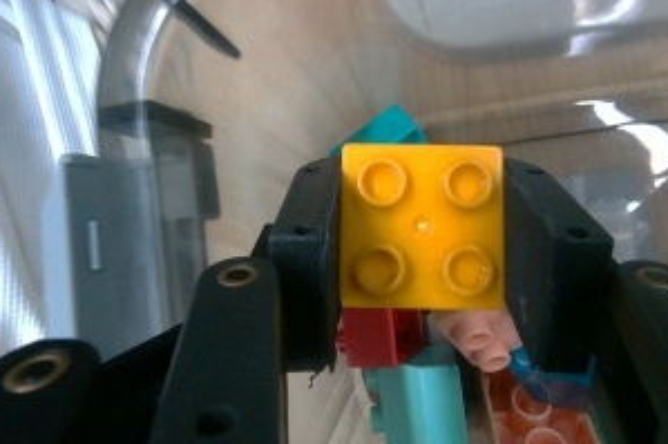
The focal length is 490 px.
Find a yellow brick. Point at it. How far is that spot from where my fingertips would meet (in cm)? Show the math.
Where the fingertips would meet: at (408, 203), depth ~ 11.2 cm
Yellow brick: at (421, 190), depth ~ 10.2 cm
Forward = object depth - fingertip depth = 10.2 - 11.2 = -1.0 cm
Right of the fingertips ~ 0.2 cm
Down from the fingertips ~ -0.3 cm
Total distance = sqrt(forward**2 + right**2 + down**2) = sqrt((-1.0)**2 + 0.2**2 + (-0.3)**2) = 1.1 cm
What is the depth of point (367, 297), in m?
0.100
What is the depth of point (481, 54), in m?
0.204
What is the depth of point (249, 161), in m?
0.210
